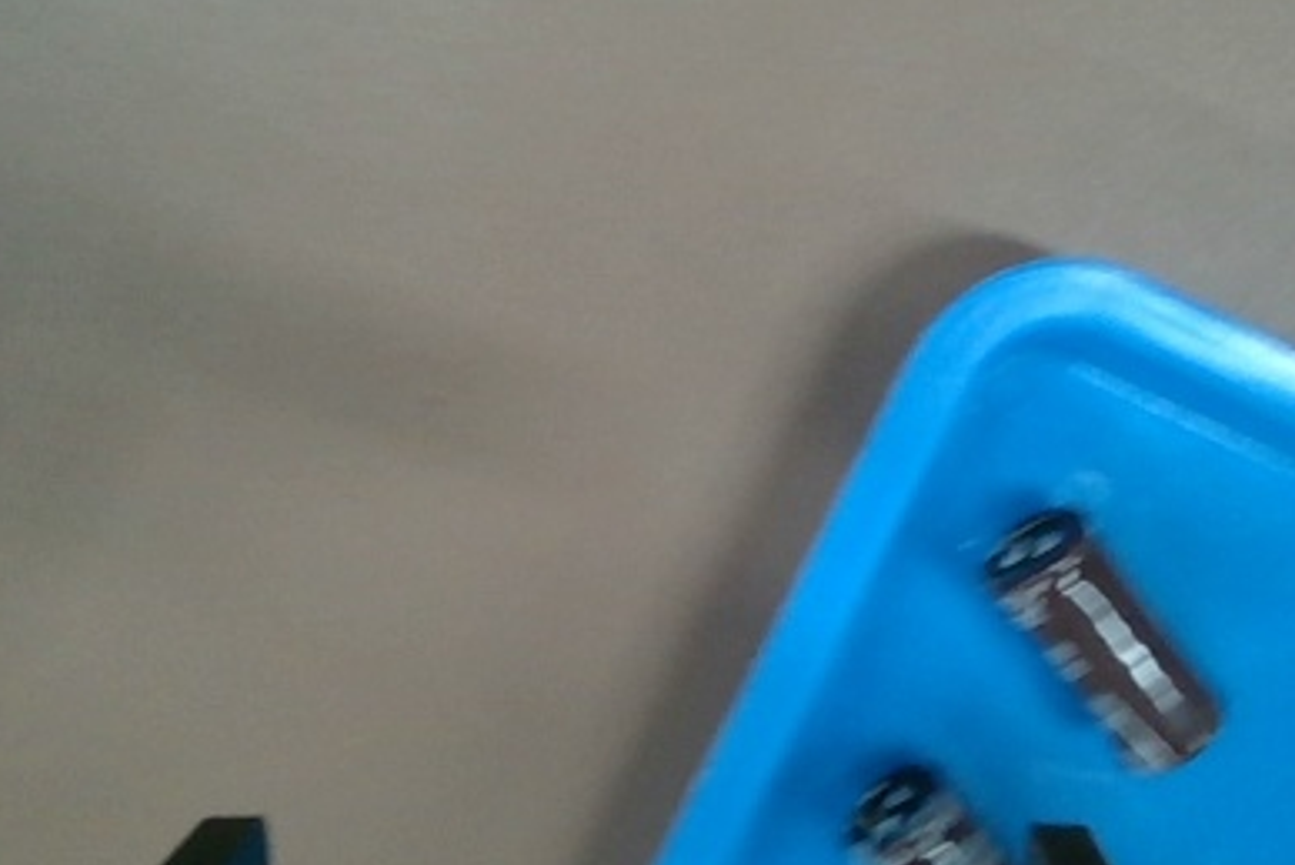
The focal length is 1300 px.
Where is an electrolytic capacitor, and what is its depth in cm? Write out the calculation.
Pixel: (1056, 582)
Edges: (1015, 529), (1190, 760)
Apparent size = √((1190 − 1015)² + (760 − 529)²) = 290 px
Actual size ≈ 6.8 cm
Depth = focal length × actual size ÷ apparent size = 1300 × 6.8 ÷ 290 = 30.5 cm
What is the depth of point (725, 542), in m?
0.319
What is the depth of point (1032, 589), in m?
0.298
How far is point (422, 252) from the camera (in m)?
0.302
